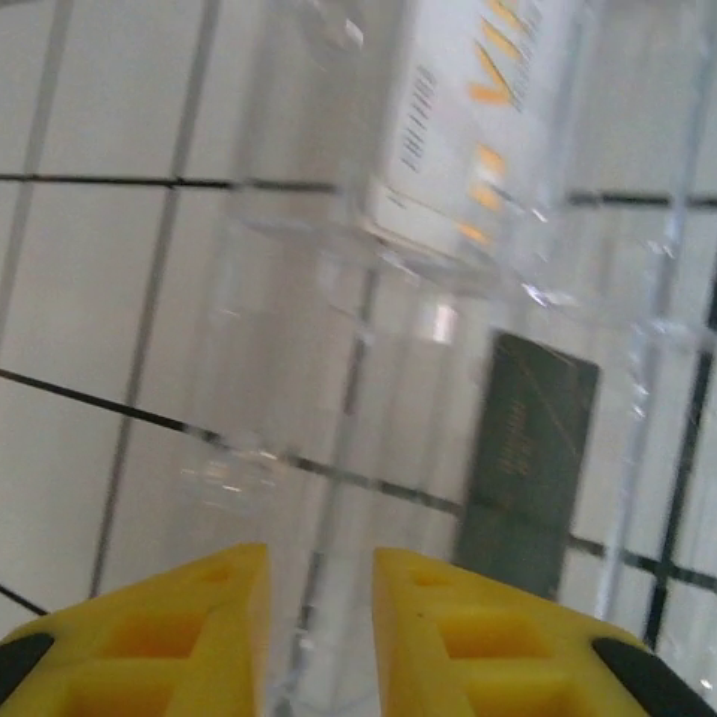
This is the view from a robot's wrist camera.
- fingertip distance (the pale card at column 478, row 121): 8.9 centimeters
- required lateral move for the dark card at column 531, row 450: right
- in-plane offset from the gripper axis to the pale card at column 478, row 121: right: 3.1 centimeters / up: 6.3 centimeters
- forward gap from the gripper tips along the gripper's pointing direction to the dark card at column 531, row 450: 3.3 centimeters
